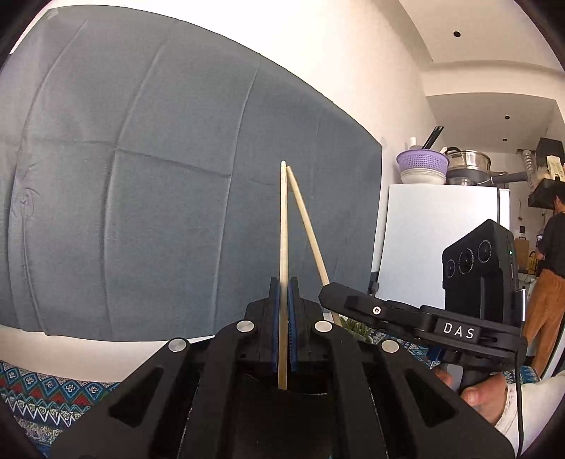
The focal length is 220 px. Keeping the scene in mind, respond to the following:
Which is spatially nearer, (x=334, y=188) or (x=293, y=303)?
(x=293, y=303)

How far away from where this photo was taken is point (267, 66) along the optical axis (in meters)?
0.38

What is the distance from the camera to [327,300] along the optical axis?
13.8 centimetres

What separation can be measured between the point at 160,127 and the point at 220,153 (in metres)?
0.12

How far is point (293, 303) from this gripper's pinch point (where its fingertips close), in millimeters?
37

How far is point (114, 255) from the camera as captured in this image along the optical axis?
0.825 ft

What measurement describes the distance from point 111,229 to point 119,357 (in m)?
0.22

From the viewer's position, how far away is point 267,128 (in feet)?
1.34

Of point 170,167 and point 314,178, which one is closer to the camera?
point 170,167

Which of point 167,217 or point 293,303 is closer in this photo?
point 293,303

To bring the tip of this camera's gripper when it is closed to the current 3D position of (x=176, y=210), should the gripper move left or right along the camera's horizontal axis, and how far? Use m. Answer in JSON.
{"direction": "left", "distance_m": 0.164}

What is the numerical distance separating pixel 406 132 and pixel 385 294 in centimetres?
85.4

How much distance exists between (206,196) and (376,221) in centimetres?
62.2

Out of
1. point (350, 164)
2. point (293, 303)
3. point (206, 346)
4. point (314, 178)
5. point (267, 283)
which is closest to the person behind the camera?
point (206, 346)

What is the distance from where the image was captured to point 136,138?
0.25 m

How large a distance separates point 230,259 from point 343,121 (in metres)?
0.51

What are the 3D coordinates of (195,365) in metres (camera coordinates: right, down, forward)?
(-0.031, 0.049, 0.064)

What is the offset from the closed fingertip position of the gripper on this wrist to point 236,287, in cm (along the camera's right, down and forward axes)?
(-8.5, 7.3, 26.6)

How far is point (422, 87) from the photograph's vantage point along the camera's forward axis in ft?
4.40

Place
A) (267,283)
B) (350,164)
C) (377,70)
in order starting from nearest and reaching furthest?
(267,283)
(350,164)
(377,70)

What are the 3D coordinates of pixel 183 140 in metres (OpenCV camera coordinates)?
(-0.159, -0.145, 0.304)

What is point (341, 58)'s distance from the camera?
557mm

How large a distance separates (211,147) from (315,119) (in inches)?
11.62

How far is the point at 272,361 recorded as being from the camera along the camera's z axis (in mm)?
64

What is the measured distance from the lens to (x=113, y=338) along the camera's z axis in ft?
0.81

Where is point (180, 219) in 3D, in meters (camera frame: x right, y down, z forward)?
(-0.159, -0.017, 0.317)

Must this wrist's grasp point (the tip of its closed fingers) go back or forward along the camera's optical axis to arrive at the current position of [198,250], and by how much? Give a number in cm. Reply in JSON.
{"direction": "forward", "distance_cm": 21.2}
